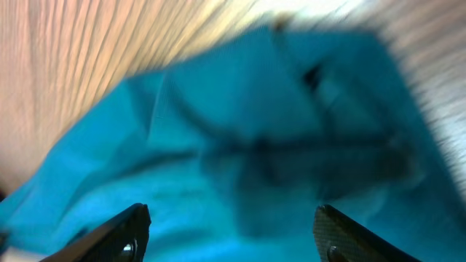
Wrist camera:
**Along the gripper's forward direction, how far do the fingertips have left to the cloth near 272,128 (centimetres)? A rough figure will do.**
5

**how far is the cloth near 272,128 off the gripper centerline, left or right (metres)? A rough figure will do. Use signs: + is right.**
0.02

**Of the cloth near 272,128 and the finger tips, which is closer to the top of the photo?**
the cloth near 272,128

